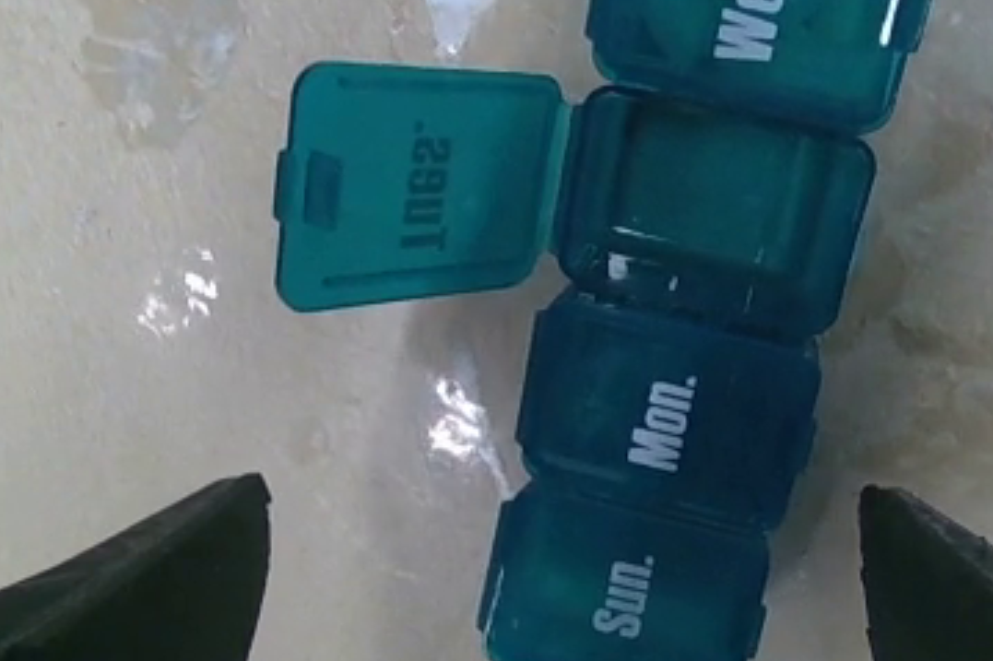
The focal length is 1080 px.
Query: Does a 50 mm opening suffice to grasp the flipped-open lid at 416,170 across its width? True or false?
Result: true
